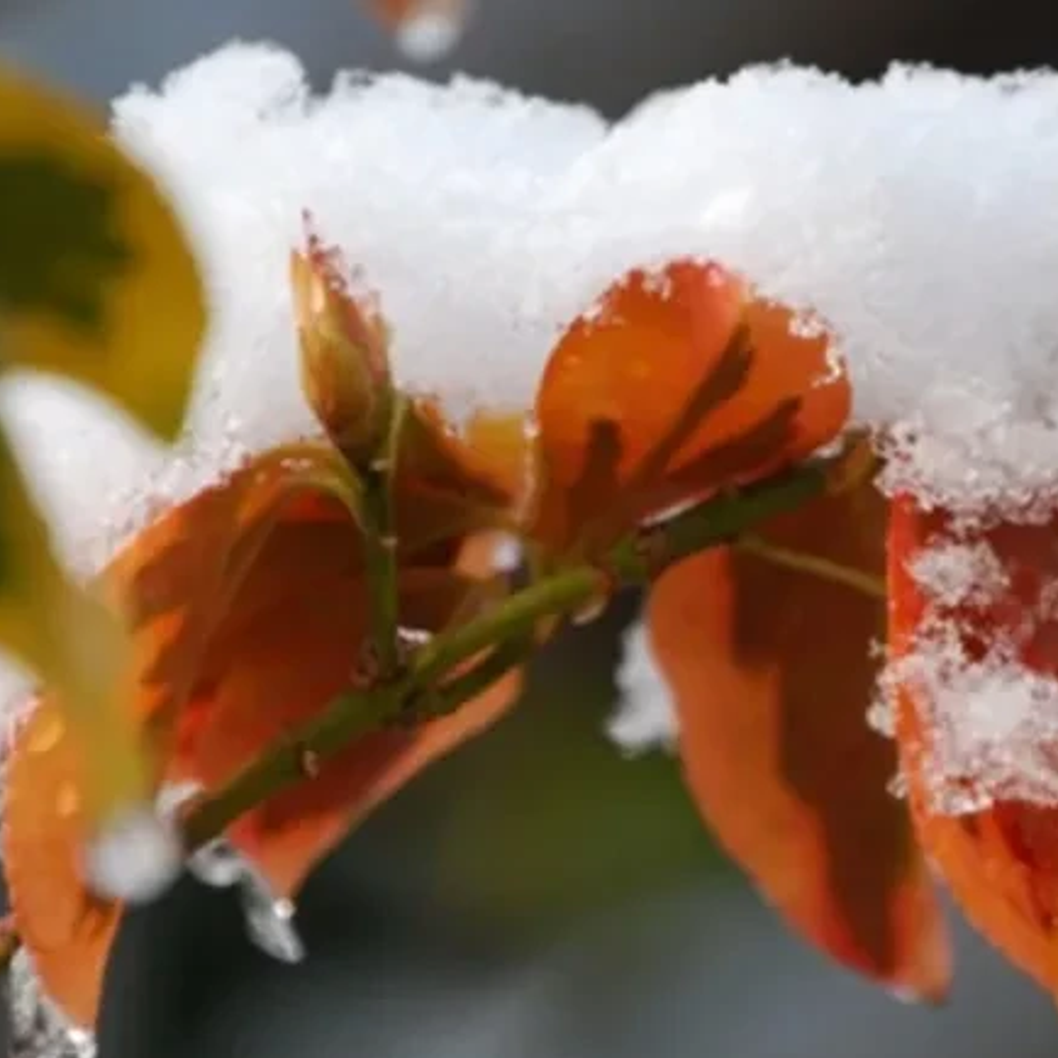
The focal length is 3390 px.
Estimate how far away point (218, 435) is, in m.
0.225
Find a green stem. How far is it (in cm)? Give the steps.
Pixel: (383, 547)
Endpoints: (379, 678), (391, 393)
Apparent size = √((391 − 379)² + (678 − 393)²) = 285 px
Physical size ≈ 1.8 cm
Depth = focal length × physical size / apparent size = 3390 × 1.8 / 285 = 21.4 cm
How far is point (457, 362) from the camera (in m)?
0.234
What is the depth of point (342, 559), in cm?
23.1
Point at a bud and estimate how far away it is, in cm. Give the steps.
Pixel: (340, 349)
Endpoints: (308, 232), (366, 459)
Apparent size = √((366 − 308)² + (459 − 232)²) = 234 px
Physical size ≈ 1.5 cm
Depth = focal length × physical size / apparent size = 3390 × 1.5 / 234 = 21.7 cm
